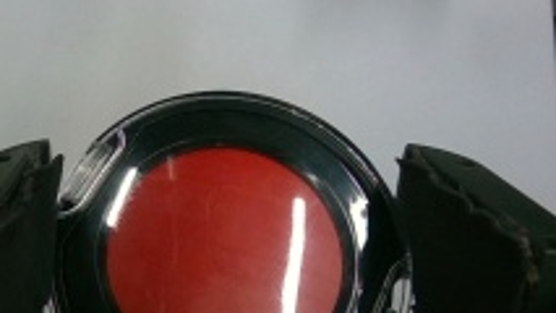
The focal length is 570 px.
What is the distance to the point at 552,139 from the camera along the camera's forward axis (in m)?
0.274

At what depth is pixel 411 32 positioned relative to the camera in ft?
0.957

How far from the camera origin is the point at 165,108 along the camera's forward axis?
0.096 metres

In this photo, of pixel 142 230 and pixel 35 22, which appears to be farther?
pixel 35 22

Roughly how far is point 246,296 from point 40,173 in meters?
0.035

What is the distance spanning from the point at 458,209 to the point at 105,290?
0.164 ft

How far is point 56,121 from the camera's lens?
249mm

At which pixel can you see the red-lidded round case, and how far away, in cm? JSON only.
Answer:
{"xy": [220, 267], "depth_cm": 8.6}

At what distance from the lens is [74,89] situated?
25.7cm

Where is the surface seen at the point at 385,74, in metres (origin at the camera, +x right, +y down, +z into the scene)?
(0.048, -0.038, 0.280)

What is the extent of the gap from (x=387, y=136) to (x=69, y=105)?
14.6 centimetres

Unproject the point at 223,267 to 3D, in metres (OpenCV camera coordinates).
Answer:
(-0.009, 0.017, 0.086)

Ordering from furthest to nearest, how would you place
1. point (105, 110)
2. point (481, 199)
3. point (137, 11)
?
point (137, 11) > point (105, 110) > point (481, 199)

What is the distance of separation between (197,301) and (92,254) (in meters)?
0.017

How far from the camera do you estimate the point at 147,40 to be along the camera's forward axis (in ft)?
0.896

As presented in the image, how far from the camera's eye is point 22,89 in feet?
0.831

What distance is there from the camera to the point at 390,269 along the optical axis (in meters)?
0.089

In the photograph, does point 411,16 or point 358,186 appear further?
point 411,16
